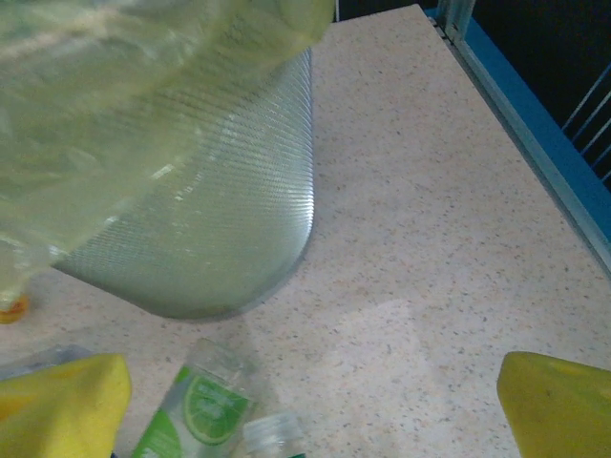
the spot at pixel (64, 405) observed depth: 7.0 centimetres
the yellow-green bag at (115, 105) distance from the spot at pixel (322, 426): 26.8 centimetres
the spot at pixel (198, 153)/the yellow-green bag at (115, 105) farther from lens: the spot at pixel (198, 153)
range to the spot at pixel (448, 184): 38.6 centimetres
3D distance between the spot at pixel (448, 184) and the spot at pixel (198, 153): 30.0 centimetres
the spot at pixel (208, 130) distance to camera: 15.0 centimetres
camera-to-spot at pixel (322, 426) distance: 29.0 centimetres
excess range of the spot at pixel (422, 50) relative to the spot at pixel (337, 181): 8.9 centimetres
